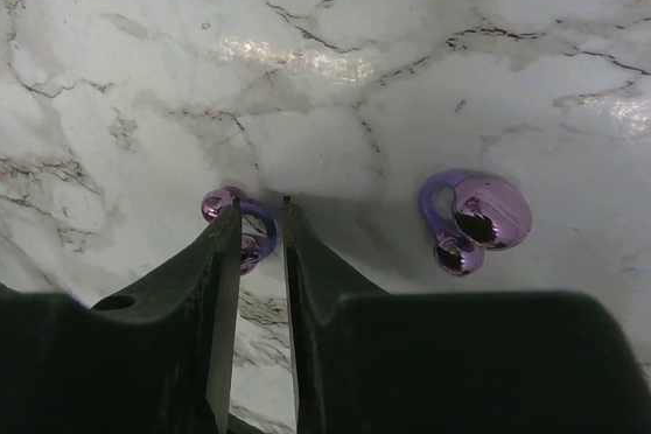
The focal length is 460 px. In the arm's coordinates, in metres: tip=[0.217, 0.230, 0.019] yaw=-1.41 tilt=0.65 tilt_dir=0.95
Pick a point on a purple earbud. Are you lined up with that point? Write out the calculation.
Purple earbud: at (491, 215)
Going straight down, the gripper lands at: (270, 209)
Error right in the image ≈ 0.065 m
Error up in the image ≈ 0.023 m
Image right, in the arm's axes = (cos(yaw), sin(yaw)) = (cos(-1.41), sin(-1.41)) = (0.160, -0.987)
Image up, in the arm's axes = (-sin(yaw), cos(yaw)) = (0.987, 0.160)
Move = error right × image right + error up × image up = 0.065 × (0.160, -0.987) + 0.023 × (0.987, 0.160) = (0.033, -0.060) m
Target = tip + move = (0.217, 0.230) + (0.033, -0.060) = (0.250, 0.170) m
Length of the move = √(0.033² + (-0.060)²) = 0.068 m
Lined up (within 0.02 m)? 0.068 ≥ 0.02, so no
